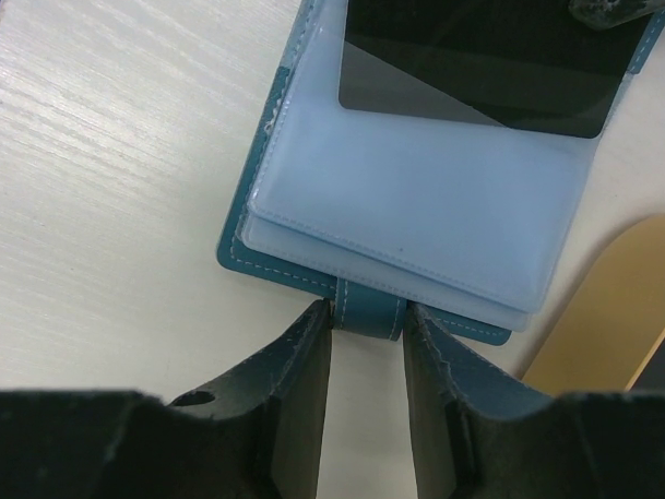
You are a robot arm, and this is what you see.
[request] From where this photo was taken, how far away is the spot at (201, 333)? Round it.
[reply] 15 centimetres.
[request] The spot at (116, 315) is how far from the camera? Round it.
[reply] 14 centimetres.
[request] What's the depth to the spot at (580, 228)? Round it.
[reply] 16 centimetres.
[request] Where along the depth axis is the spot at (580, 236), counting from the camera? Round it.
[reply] 16 centimetres.
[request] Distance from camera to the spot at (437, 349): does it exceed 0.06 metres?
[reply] Yep.
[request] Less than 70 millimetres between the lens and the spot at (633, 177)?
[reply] Nope.
